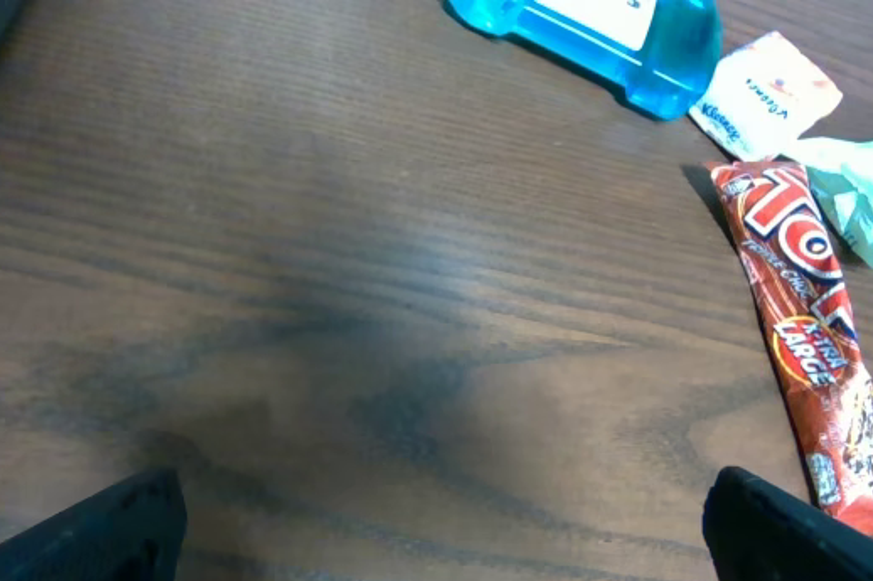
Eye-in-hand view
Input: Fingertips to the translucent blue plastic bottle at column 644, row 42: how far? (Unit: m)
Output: 0.244 m
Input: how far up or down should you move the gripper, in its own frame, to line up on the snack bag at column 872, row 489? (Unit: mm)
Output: down by 88 mm
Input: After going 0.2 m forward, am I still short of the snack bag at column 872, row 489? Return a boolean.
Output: false
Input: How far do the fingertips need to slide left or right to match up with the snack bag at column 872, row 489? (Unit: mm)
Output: right by 172 mm
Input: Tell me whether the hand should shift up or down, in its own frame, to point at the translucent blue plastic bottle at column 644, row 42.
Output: up
